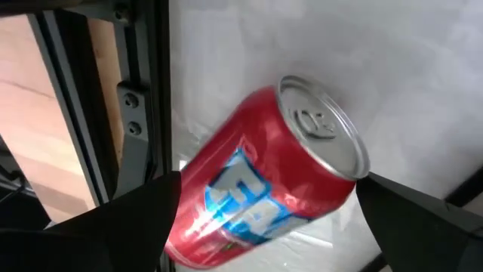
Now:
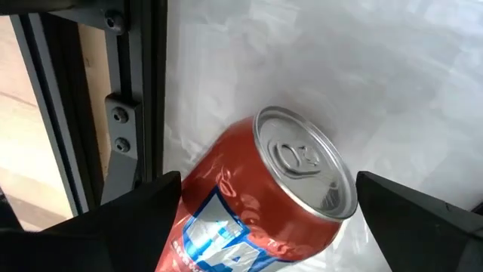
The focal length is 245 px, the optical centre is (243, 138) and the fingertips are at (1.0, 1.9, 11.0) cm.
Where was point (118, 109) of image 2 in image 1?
[129, 95]
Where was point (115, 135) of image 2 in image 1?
[127, 120]
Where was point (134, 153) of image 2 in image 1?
[145, 136]
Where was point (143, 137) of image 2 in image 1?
[153, 121]
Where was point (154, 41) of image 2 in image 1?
[158, 31]
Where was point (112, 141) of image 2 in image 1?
[124, 125]
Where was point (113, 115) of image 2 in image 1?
[124, 101]
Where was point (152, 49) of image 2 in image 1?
[156, 39]
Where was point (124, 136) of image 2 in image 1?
[135, 120]
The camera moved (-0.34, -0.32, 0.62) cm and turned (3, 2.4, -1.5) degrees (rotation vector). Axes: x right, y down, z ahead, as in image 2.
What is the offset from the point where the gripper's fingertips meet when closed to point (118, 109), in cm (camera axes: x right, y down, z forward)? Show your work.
Match in image 1: (129, 95)
Lens distortion: small
With the camera's turn undone = (129, 95) rotated by (-3, -2.4, 1.5) degrees = (118, 104)
Shift in y = 104 - 109 = -5 px, too small to triangulate
Depth by eye: about 11.9 cm
Right of the camera = (x - centre x) * depth / focal length = (118 - 243) * 11.9 / 245 = -6.1 cm
Down from the camera = (y - centre y) * depth / focal length = (109 - 138) * 11.9 / 245 = -1.4 cm
Offset = (right, down, depth) - fingertips = (-6.1, -1.4, 11.9) - (1.0, 1.9, 11.0) = (-7.1, -3.3, 0.9) cm
If I closed now, would that point be between the fingertips? no
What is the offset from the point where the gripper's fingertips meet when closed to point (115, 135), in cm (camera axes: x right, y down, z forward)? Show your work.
Match in image 1: (127, 120)
Lens distortion: small
With the camera's turn undone = (127, 120) rotated by (-3, -2.4, 1.5) degrees = (115, 129)
Shift in y = 129 - 135 = -6 px, too small to triangulate
Depth by eye: about 13.0 cm
Right of the camera = (x - centre x) * depth / focal length = (115 - 243) * 13.0 / 245 = -6.8 cm
Down from the camera = (y - centre y) * depth / focal length = (135 - 138) * 13.0 / 245 = -0.2 cm
Offset = (right, down, depth) - fingertips = (-6.8, -0.2, 13.0) - (1.0, 1.9, 11.0) = (-7.8, -2.1, 2.0) cm
If I closed now, would that point be between the fingertips? no
